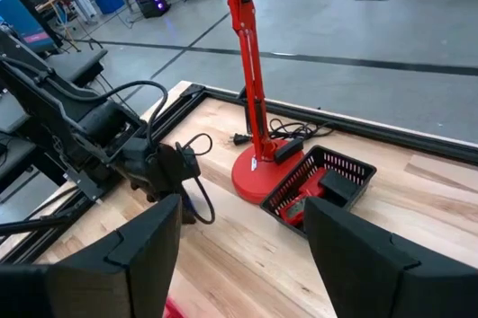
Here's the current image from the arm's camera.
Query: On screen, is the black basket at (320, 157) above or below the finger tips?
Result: above
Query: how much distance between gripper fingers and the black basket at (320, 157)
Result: about 44.5 centimetres
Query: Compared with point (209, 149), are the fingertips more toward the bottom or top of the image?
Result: bottom
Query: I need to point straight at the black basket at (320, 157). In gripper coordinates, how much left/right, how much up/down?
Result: 17.4 centimetres right / 12.6 centimetres down
